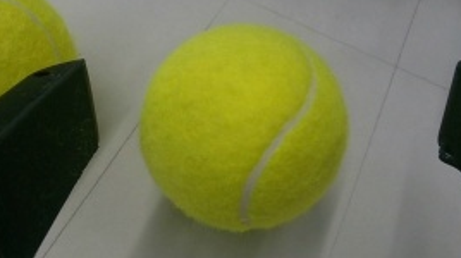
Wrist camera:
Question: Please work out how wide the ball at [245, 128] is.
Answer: ~2.3 inches

